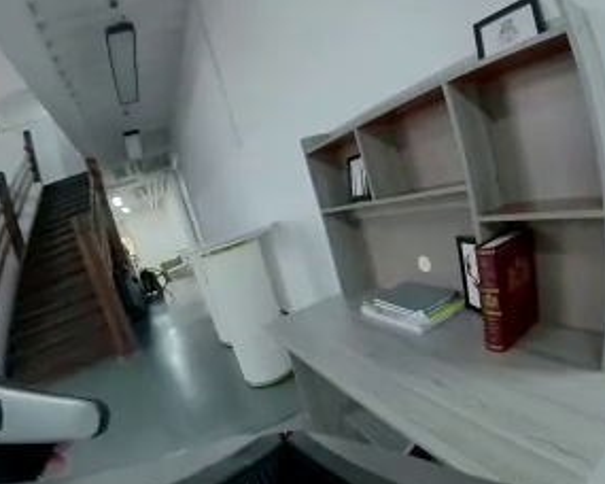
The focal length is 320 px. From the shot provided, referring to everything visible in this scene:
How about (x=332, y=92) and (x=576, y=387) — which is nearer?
(x=576, y=387)

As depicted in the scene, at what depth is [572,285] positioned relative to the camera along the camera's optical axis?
57.9 centimetres

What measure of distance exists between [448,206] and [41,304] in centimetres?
394.3

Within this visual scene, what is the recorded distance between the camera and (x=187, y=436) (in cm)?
122.5

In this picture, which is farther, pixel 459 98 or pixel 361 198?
pixel 361 198

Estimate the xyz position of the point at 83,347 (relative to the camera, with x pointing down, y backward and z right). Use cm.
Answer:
(92.8, -249.5, -202.6)

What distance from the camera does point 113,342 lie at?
253.3 centimetres

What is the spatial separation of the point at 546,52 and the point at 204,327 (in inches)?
110.23

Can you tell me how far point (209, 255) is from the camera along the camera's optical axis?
4.710ft

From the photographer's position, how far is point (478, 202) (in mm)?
623

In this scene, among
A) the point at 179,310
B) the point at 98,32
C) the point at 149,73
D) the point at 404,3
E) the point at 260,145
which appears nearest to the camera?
the point at 404,3

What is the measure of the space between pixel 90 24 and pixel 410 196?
102.91 inches

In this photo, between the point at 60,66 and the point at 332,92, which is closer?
the point at 332,92

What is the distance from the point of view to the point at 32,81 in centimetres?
192.4

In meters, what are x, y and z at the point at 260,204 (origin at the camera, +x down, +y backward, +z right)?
(-0.244, -2.074, -0.274)

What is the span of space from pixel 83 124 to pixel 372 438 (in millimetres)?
4150

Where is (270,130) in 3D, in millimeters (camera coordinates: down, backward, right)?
(-575, -1622, -160)

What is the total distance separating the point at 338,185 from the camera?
1195 millimetres

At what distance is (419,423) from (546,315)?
432 mm

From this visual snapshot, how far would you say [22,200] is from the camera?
4051 millimetres

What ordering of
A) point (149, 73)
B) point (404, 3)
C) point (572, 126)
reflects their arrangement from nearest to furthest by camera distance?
1. point (572, 126)
2. point (404, 3)
3. point (149, 73)

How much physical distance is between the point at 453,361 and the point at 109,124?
4378 millimetres

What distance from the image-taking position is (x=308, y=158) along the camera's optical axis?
3.816 ft
